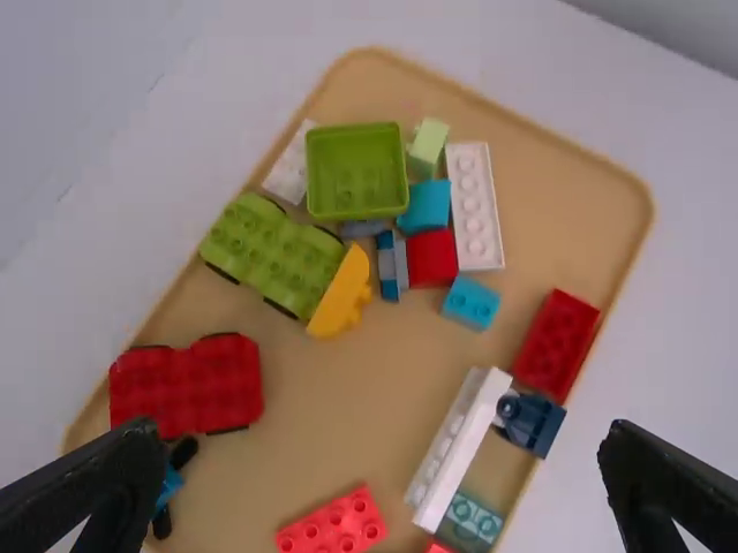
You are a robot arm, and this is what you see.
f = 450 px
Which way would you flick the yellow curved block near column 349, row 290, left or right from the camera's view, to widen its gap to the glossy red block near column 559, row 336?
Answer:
left
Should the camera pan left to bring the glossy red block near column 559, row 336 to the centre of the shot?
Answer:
no
